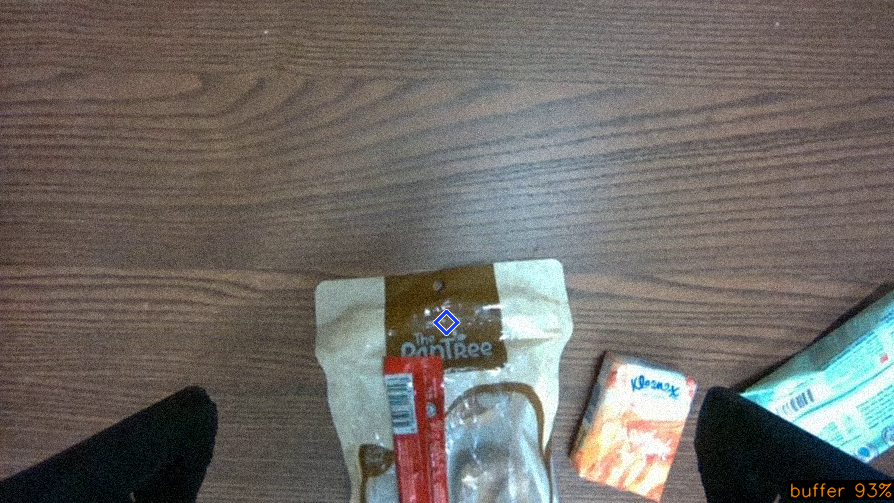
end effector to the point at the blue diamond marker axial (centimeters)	15.4
